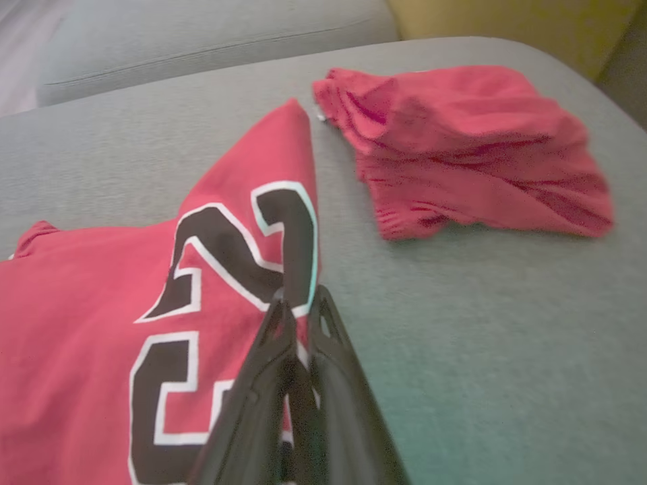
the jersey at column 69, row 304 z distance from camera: 13.7 cm
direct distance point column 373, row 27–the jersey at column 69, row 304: 51.7 cm
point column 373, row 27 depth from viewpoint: 49.2 cm
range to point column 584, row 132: 18.8 cm
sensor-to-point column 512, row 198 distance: 18.4 cm
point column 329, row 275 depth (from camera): 18.2 cm
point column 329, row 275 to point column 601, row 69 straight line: 64.0 cm
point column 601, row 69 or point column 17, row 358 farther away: point column 601, row 69
